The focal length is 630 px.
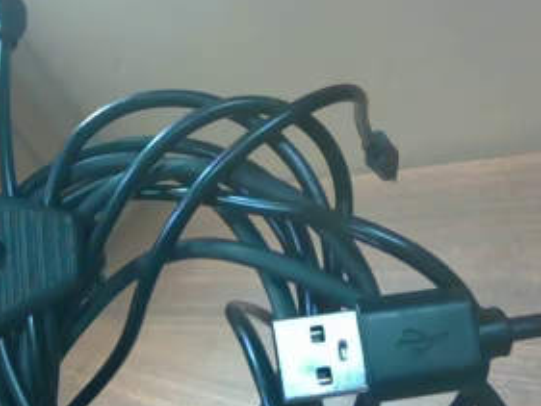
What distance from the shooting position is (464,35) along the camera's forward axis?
0.624 m

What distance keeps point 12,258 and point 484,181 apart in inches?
23.39

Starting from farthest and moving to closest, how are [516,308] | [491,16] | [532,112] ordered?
[532,112]
[491,16]
[516,308]

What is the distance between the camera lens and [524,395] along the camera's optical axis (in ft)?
1.403

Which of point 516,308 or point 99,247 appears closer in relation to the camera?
point 99,247

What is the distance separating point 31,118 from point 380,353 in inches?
38.76

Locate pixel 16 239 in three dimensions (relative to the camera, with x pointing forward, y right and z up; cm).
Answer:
(12.8, -5.4, -0.8)

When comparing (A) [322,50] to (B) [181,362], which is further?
(A) [322,50]

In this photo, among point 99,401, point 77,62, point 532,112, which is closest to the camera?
point 532,112

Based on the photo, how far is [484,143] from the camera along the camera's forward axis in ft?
2.272

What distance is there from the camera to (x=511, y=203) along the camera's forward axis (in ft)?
1.984

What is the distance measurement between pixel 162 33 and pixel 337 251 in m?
0.752

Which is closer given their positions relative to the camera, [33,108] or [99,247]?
[99,247]

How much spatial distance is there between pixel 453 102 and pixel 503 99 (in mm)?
52

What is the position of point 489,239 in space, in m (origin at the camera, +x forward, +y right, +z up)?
(0.578, 0.197, -0.034)

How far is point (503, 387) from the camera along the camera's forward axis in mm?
441

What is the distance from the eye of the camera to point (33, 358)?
129 mm

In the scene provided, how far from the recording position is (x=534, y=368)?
442 millimetres

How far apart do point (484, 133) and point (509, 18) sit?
134 millimetres

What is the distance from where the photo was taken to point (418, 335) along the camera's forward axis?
123 mm

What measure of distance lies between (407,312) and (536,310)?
40.3 cm

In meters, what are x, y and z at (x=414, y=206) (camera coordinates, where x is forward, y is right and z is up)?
(0.680, 0.153, -0.005)

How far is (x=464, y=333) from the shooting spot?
4.90 inches
